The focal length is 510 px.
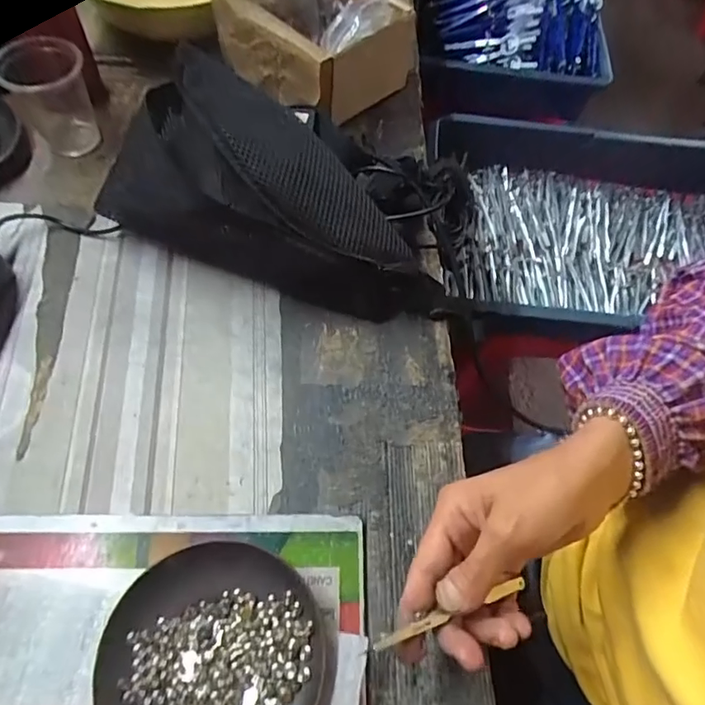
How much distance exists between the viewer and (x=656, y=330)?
37.6cm

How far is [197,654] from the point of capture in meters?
0.28

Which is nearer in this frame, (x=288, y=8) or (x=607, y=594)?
(x=607, y=594)

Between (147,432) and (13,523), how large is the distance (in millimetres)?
92

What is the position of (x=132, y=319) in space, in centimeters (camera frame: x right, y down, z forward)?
(-16.8, -2.6, 39.2)

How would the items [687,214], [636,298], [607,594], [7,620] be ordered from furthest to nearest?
[687,214] > [636,298] > [607,594] > [7,620]

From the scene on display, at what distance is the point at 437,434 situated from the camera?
1.187 feet

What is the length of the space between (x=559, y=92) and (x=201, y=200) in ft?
2.02

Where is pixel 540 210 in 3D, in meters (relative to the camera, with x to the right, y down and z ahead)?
(0.237, -0.180, 0.650)

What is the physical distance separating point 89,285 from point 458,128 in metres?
0.46

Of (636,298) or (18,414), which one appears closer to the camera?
(18,414)

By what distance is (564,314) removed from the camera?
1.704 feet

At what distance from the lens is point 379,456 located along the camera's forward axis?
354 millimetres

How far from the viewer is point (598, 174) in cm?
69.1

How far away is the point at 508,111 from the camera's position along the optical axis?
2.444 ft

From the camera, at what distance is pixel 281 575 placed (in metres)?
0.30

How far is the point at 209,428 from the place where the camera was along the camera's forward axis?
1.159 feet

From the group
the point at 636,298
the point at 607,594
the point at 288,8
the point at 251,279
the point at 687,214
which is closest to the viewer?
the point at 607,594

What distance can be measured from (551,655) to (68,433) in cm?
38.5

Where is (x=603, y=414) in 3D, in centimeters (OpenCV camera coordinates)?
(14.4, 3.5, 29.6)

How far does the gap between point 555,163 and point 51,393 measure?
634 millimetres

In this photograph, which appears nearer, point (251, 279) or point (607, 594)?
point (607, 594)

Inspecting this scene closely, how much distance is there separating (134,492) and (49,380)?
103 millimetres
